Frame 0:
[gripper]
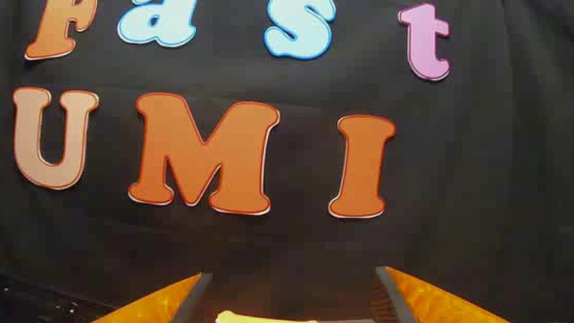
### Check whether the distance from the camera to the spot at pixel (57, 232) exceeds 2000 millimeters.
No

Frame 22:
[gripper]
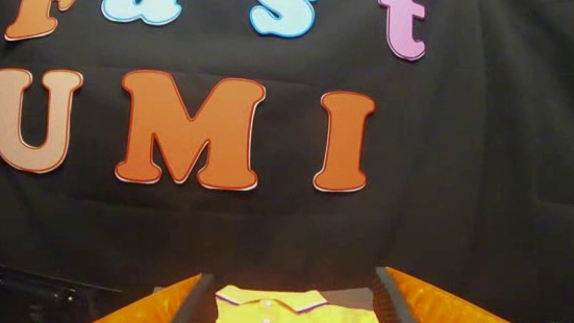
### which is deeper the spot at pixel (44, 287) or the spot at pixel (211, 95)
The spot at pixel (211, 95)

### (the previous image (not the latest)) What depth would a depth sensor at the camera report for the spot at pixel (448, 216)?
1039 millimeters

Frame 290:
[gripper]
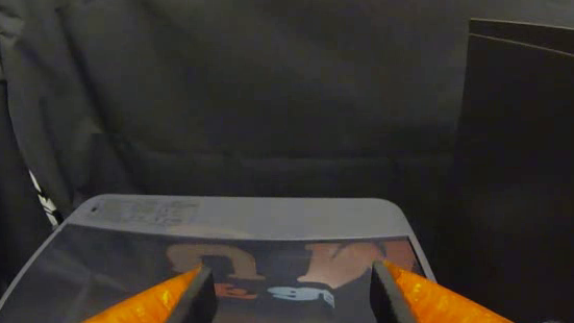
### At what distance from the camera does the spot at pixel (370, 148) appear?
430 millimeters

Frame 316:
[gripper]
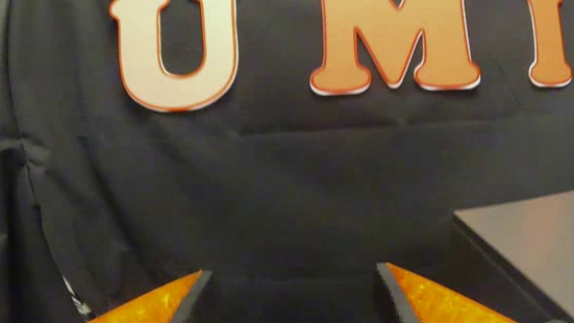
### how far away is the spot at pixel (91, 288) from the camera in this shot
662 millimeters

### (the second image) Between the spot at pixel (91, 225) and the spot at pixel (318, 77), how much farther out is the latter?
165 millimeters

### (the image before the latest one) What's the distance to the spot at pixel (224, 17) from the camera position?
377 millimeters

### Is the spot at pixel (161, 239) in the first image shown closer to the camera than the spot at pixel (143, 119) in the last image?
No

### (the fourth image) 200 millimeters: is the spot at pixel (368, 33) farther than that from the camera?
Yes

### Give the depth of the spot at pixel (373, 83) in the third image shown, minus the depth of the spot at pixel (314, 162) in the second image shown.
-626 millimeters

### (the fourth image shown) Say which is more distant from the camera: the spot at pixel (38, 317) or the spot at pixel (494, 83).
The spot at pixel (38, 317)

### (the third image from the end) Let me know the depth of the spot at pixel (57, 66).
811 millimeters

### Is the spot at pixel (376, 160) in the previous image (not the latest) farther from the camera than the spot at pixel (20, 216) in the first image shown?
No

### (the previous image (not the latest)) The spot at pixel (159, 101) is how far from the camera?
435 millimeters

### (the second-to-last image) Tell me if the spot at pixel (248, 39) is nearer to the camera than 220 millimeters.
No

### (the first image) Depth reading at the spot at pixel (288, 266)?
956 millimeters

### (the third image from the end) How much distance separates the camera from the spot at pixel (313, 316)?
466 millimeters

